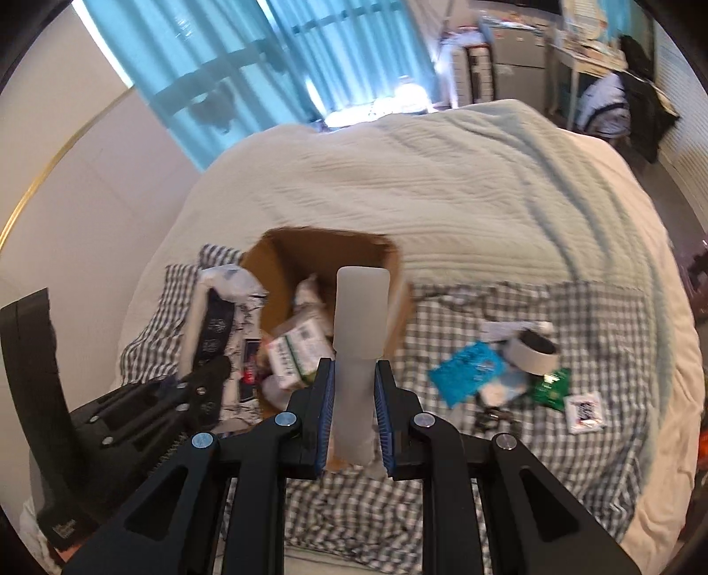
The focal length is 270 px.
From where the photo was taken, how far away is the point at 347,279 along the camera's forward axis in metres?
0.116

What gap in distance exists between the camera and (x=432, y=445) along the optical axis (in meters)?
0.062

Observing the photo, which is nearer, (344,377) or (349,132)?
(344,377)

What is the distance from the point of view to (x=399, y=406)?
8.4 cm

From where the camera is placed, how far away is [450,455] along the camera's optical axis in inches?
2.25

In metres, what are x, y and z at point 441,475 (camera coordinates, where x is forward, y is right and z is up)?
(0.051, 0.021, -0.043)

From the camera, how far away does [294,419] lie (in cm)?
7.3

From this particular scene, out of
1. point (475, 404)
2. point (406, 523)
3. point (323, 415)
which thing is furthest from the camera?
point (475, 404)

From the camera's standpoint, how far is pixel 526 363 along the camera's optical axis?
0.844 feet

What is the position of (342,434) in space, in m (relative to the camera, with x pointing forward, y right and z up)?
(0.117, -0.004, -0.066)

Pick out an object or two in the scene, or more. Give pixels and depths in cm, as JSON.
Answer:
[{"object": "frosted tube", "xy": [361, 323], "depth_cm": 11.4}]

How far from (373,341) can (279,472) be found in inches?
2.72

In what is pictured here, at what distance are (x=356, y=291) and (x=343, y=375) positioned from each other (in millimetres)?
37

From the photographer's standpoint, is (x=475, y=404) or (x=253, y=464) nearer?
(x=253, y=464)

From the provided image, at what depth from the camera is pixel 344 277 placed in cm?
11.7

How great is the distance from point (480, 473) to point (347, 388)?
0.068 meters

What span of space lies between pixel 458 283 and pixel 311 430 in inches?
11.94

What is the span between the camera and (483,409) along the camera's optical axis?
25.1cm
